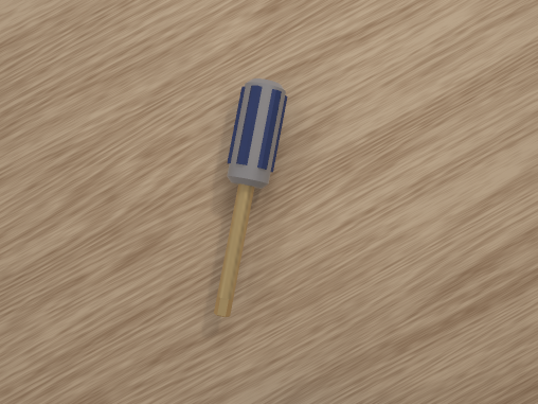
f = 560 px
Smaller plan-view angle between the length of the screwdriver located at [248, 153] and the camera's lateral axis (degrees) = 79 deg
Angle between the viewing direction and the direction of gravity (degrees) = 2 deg
